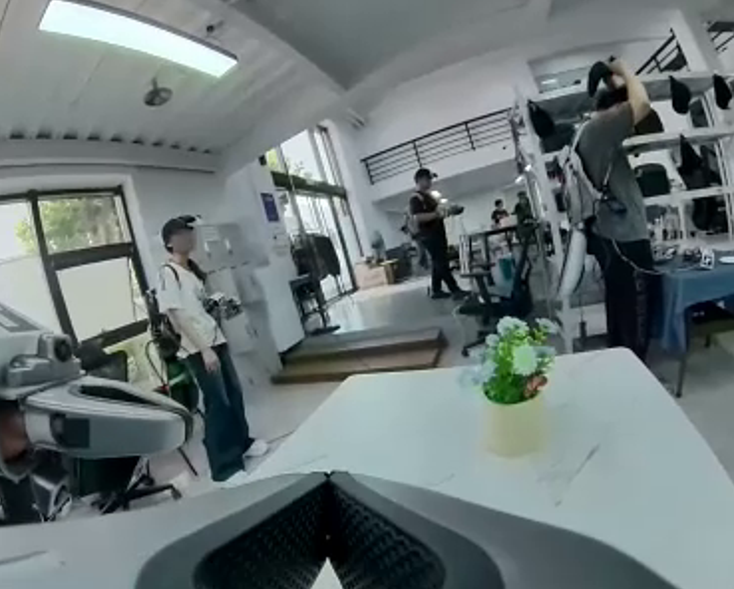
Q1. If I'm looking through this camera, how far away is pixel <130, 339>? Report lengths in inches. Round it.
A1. It's roughly 95 in from the lens.

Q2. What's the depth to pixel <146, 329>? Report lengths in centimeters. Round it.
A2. Maybe 258 cm.

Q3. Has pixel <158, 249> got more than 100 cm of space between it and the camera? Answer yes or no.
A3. yes

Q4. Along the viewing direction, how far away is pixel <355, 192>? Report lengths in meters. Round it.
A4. It's 5.54 m away.

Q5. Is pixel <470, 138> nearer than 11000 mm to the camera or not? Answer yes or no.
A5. yes

